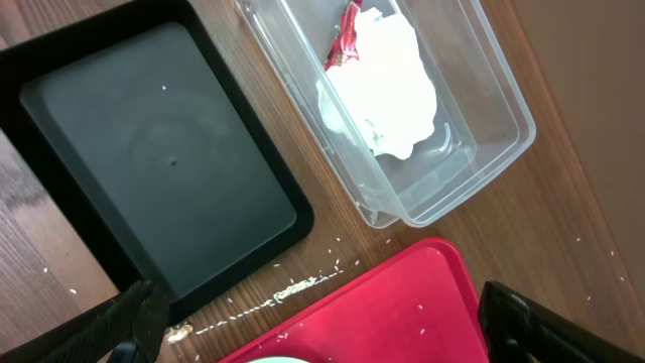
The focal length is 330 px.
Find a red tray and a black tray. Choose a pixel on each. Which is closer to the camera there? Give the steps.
Red tray: at (399, 316), depth ≈ 40.5 cm
Black tray: at (171, 186), depth ≈ 33.1 cm
Comparison: 33.1 < 40.5
Closer to the camera: black tray
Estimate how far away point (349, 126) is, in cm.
28.8
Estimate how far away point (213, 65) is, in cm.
34.3
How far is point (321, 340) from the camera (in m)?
0.38
